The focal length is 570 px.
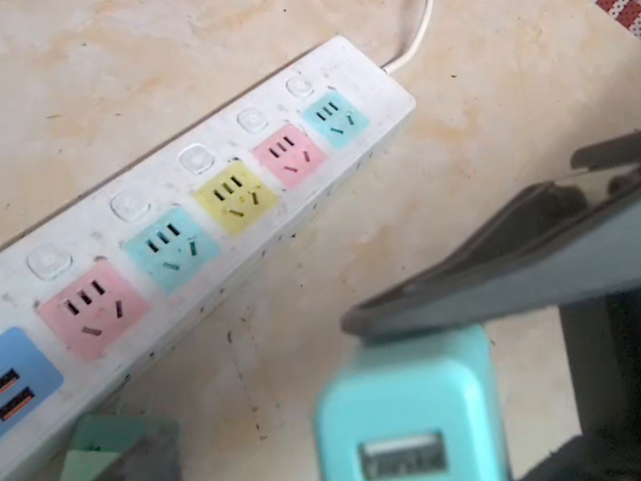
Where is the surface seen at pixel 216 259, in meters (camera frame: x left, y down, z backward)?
(0.050, 0.006, -0.310)

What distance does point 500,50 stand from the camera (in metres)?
0.479

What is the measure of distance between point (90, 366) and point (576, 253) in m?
0.232

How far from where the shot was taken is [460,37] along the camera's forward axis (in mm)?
476

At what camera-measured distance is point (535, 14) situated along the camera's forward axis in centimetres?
51.3

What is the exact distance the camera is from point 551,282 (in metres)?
0.101

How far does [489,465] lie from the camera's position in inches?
3.32

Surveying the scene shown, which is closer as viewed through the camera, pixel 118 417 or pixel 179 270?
pixel 118 417

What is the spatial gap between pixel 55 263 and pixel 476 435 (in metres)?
0.253

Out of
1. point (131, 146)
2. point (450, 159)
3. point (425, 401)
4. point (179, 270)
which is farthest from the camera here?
point (450, 159)

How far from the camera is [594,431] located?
15.8 centimetres

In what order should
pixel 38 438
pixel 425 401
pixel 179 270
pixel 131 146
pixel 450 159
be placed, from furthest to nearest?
pixel 450 159 → pixel 131 146 → pixel 179 270 → pixel 38 438 → pixel 425 401

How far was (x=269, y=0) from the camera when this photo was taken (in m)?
0.446

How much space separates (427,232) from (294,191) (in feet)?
0.317

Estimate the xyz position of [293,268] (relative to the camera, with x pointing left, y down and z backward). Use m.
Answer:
(0.013, 0.013, -0.349)

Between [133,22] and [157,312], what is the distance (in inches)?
8.47

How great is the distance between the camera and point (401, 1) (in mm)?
482

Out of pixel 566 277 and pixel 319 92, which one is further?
pixel 319 92

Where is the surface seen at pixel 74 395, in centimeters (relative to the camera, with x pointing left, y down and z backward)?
(9.9, 5.6, -27.3)

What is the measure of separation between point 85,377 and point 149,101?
173 millimetres

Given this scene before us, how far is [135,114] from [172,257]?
115 millimetres

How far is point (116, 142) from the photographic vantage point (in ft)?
1.192
